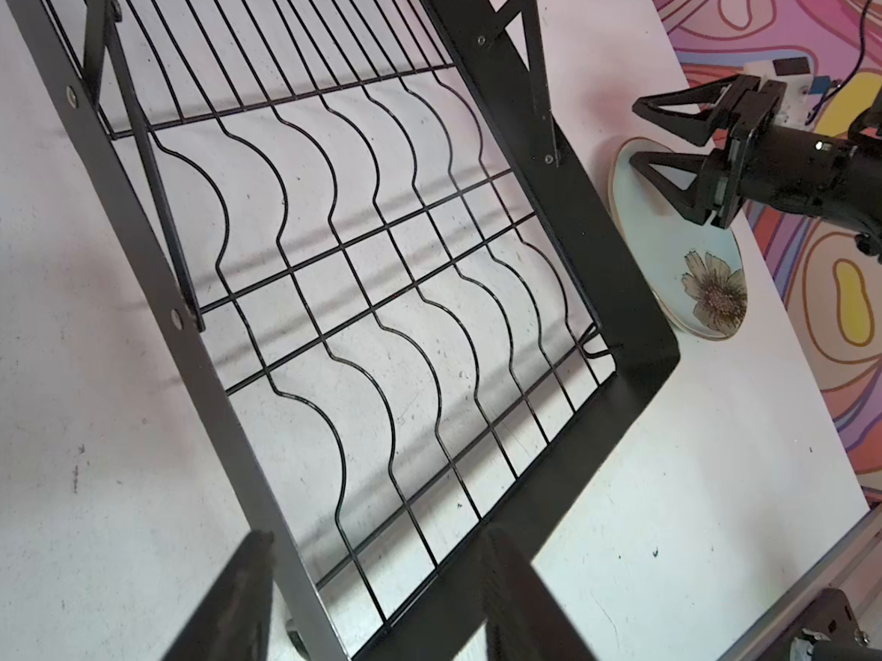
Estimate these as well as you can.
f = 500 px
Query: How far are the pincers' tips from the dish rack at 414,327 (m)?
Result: 0.212
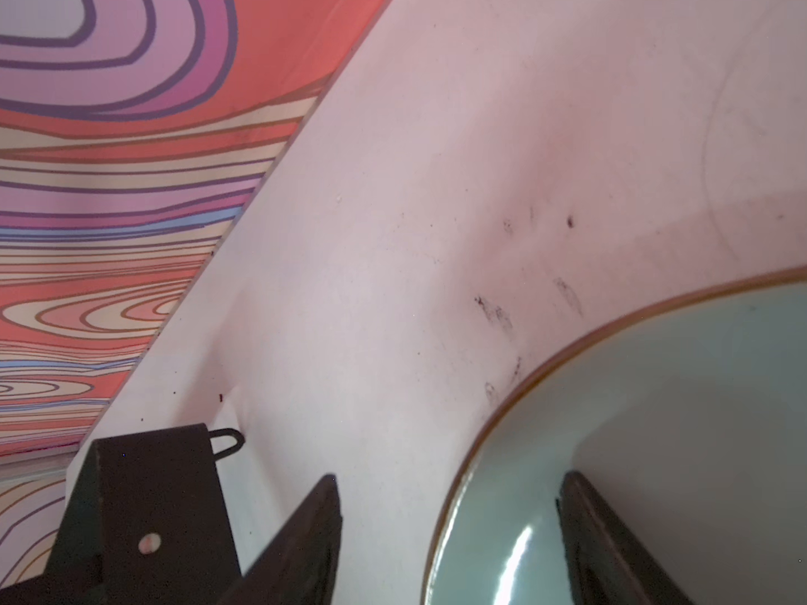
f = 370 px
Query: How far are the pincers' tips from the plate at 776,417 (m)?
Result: 0.076
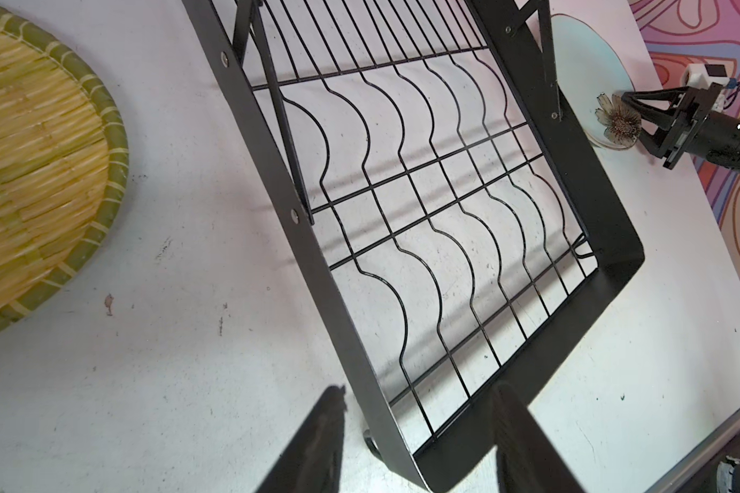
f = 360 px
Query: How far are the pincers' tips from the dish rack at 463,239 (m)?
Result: 0.221
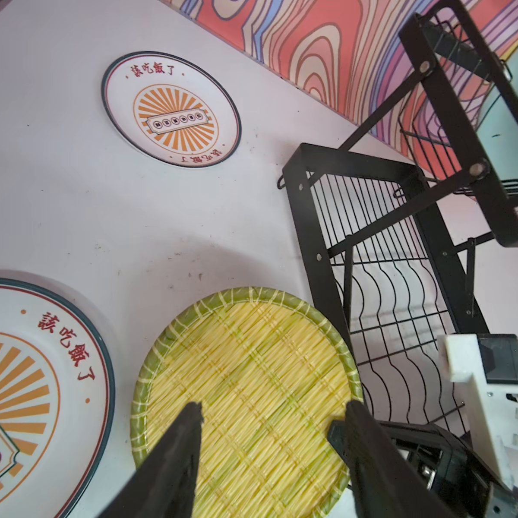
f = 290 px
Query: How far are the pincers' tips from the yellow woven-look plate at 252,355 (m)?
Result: 0.139
